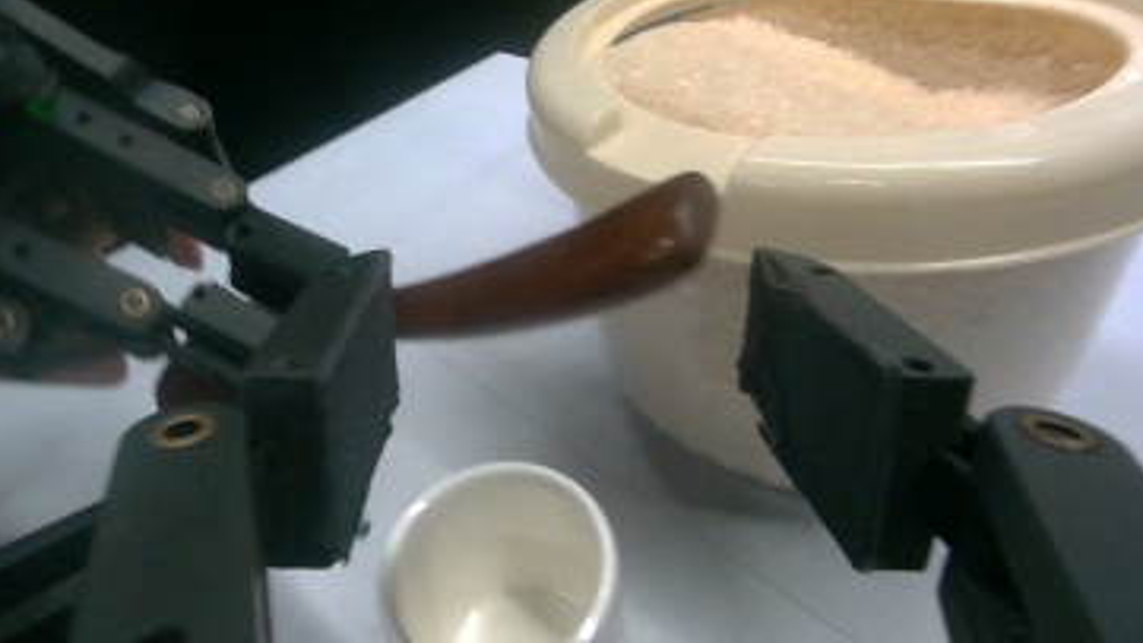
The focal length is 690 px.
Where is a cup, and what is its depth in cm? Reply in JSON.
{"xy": [501, 555], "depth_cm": 22.1}
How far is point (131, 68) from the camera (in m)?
0.15
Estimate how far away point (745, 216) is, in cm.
15.7
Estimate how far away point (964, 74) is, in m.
0.23
